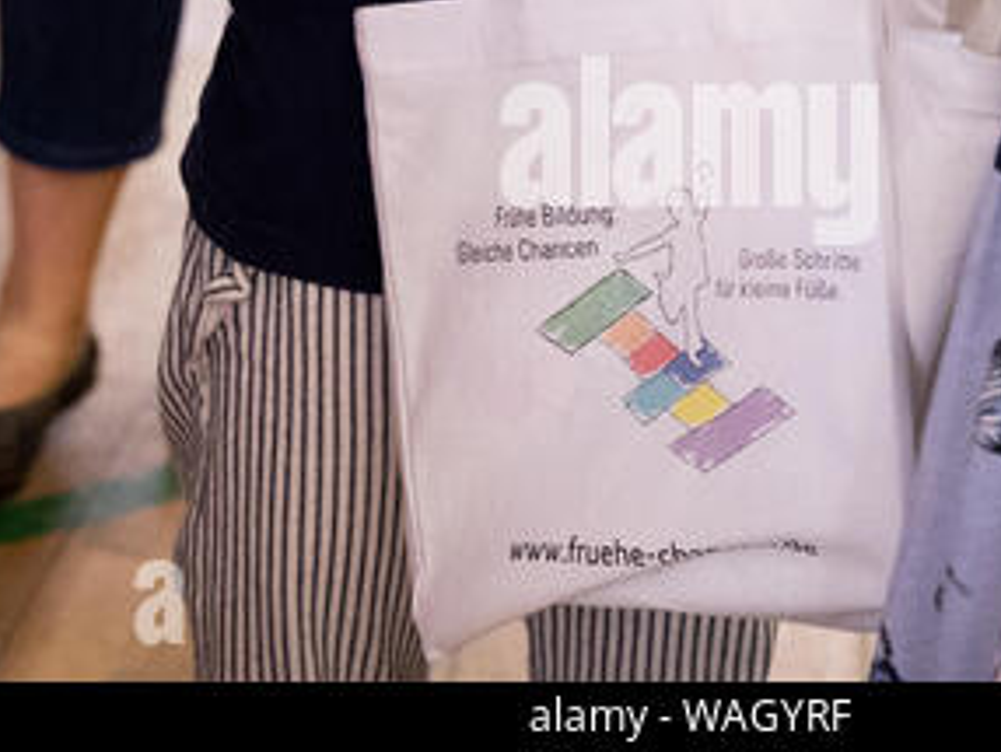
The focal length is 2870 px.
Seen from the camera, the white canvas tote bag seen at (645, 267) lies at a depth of 1.28 m.
